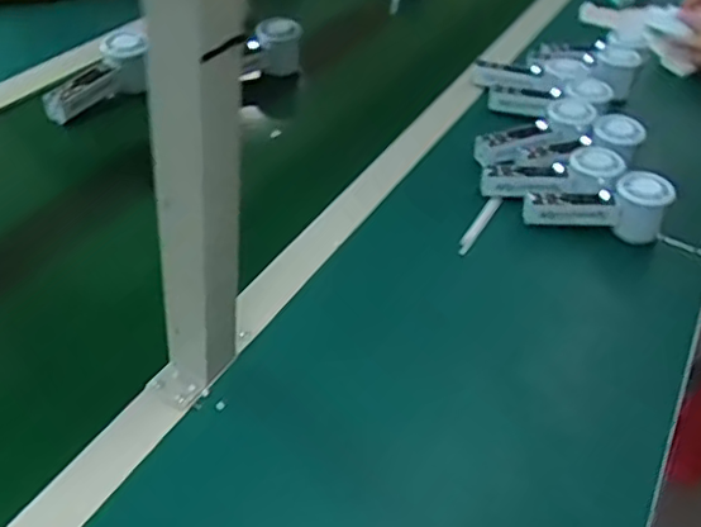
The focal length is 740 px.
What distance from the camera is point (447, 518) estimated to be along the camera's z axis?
0.549 meters

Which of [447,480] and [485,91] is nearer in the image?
[447,480]

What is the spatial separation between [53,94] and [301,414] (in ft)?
1.677

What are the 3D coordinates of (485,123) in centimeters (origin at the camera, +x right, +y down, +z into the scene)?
(17.8, -18.4, 96.9)

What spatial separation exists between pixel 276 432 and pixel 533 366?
0.263m

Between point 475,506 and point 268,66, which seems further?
point 268,66

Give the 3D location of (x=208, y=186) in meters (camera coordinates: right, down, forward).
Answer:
(-0.091, -0.049, 0.470)

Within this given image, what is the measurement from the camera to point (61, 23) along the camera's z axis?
3.444ft

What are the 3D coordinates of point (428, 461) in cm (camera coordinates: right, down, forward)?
(6.1, 15.5, 57.7)

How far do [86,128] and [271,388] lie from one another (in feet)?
1.532

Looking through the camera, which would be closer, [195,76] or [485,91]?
[195,76]

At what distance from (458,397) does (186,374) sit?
9.04 inches

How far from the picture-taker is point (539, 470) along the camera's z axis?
584 mm

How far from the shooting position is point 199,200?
1.568ft

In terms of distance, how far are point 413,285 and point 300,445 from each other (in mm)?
210

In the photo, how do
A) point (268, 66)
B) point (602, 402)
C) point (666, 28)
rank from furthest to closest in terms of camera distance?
1. point (666, 28)
2. point (268, 66)
3. point (602, 402)

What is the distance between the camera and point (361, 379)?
641 millimetres

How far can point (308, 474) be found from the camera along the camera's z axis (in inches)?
22.40

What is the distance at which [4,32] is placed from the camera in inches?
40.81

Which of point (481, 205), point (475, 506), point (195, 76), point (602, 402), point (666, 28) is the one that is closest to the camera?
point (195, 76)

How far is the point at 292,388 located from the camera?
62.2 centimetres

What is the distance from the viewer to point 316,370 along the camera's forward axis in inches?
25.35

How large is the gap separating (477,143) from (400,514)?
0.483 meters
